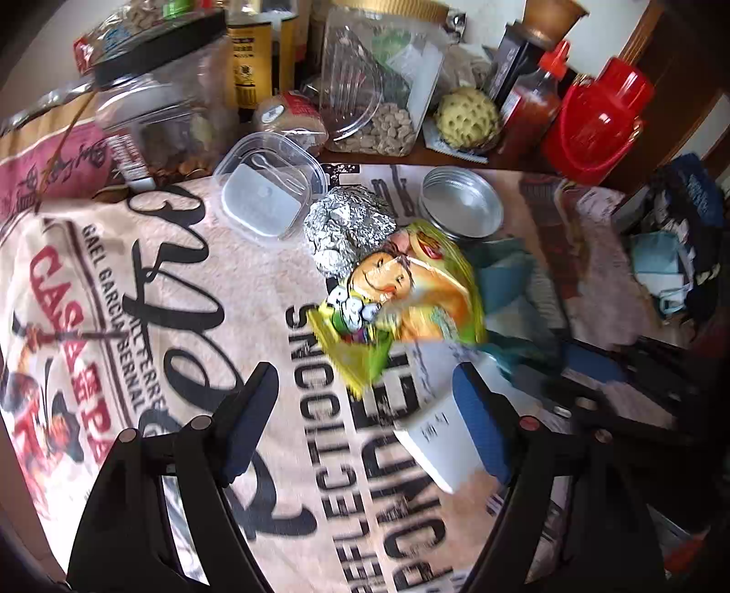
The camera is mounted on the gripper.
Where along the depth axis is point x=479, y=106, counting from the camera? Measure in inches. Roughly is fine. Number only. 8
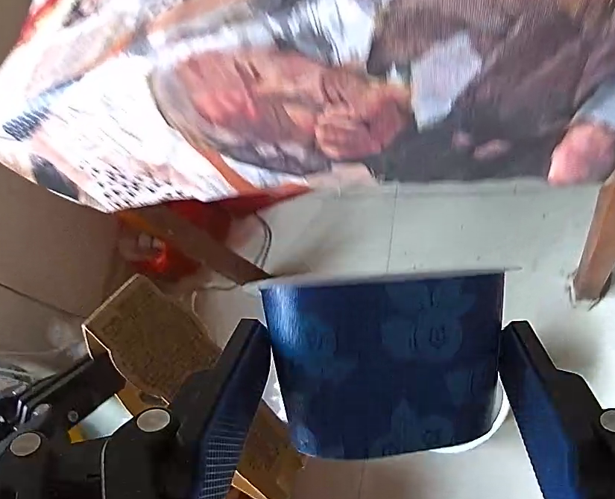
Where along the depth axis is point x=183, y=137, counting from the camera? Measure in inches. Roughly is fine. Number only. 15
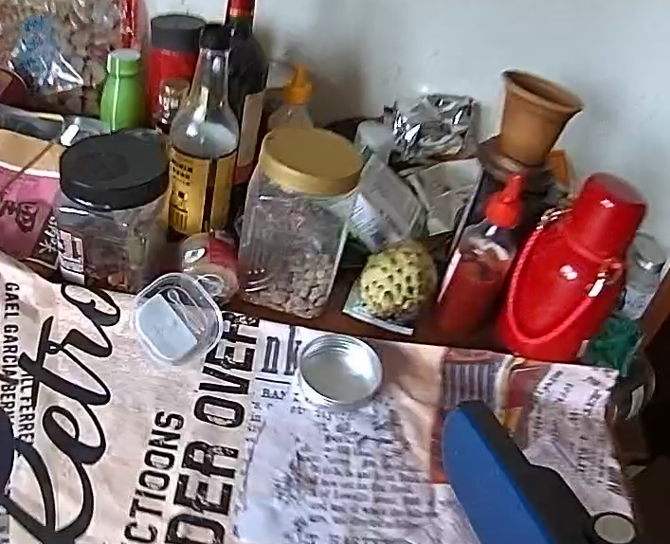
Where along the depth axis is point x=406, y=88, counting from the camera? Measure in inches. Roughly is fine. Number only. 29
